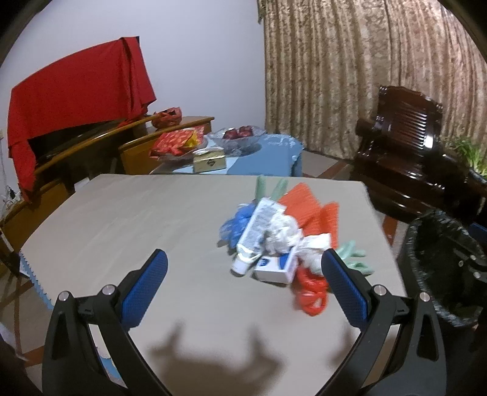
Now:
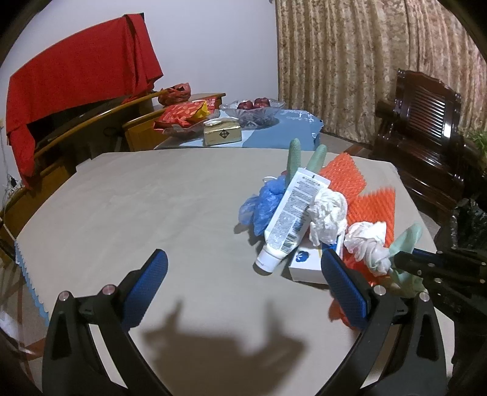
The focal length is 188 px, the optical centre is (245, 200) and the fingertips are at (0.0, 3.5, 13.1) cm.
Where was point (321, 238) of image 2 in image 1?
[276, 248]
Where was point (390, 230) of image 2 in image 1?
[335, 242]
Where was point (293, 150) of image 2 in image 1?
[260, 184]
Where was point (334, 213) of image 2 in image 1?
[284, 230]
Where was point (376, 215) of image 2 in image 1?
[324, 230]
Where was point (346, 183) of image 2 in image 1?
[301, 207]
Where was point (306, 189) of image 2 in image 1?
[267, 214]
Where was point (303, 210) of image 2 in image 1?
[265, 229]
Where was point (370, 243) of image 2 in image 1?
[315, 252]
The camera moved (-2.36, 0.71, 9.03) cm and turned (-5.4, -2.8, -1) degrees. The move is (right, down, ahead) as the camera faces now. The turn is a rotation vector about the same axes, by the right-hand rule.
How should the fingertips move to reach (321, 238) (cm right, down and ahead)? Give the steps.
In image 1: (276, 248)
Lens distortion: too large to triangulate
Depth ≈ 19.5 cm
Right of the camera ≈ 8.5 cm
Down from the camera ≈ 4.3 cm
Offset = (right, down, depth) − fingertips = (8.5, 4.3, 19.5) − (0.0, 3.5, 13.1) = (8.5, 0.8, 6.4) cm
Between the fingers? no
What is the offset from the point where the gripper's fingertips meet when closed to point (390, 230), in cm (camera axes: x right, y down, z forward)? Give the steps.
In image 1: (335, 242)
Lens distortion: too large to triangulate
Depth ≈ 20.1 cm
Right of the camera ≈ 20.2 cm
Down from the camera ≈ 4.2 cm
Offset = (right, down, depth) − fingertips = (20.2, 4.2, 20.1) − (0.0, 3.5, 13.1) = (20.2, 0.7, 7.0) cm
Between the fingers? no
